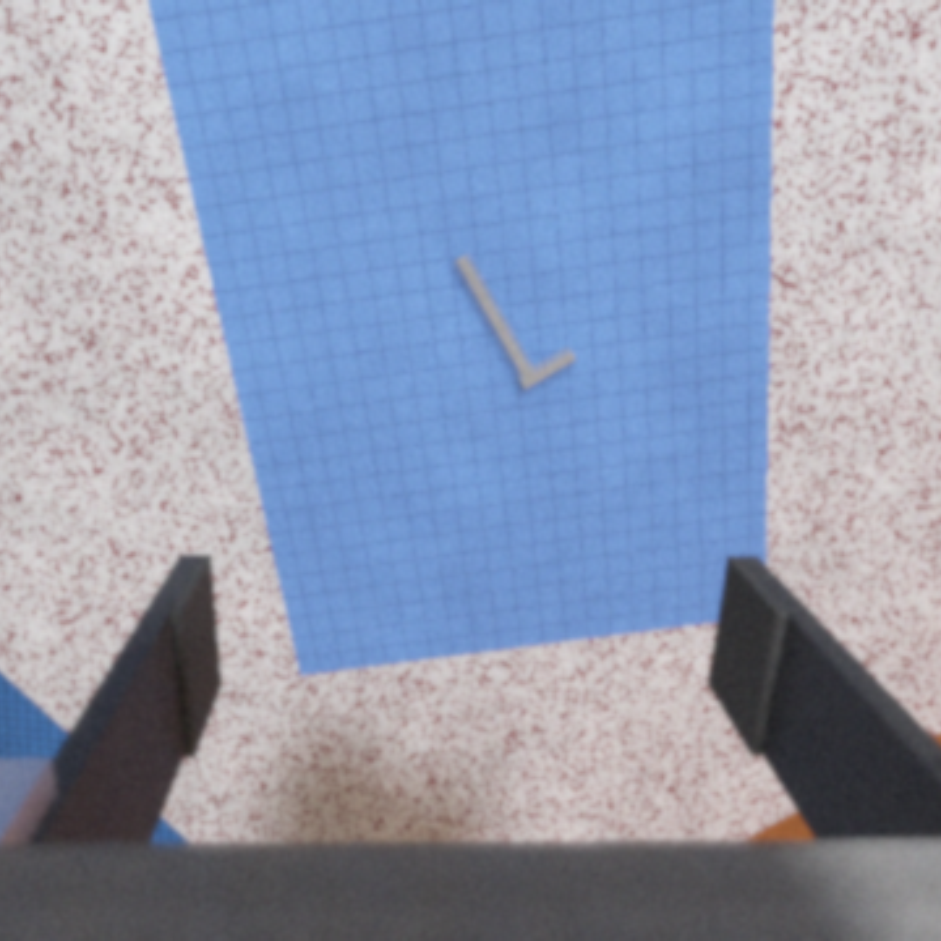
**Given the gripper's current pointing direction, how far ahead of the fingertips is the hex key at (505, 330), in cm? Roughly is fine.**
26 centimeters

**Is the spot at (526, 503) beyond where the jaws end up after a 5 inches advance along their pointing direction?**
yes

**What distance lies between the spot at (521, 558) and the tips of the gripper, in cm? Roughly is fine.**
30 centimeters

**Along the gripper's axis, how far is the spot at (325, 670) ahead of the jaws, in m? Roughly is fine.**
0.27 meters

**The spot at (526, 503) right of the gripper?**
yes

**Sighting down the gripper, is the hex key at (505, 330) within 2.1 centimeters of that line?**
no

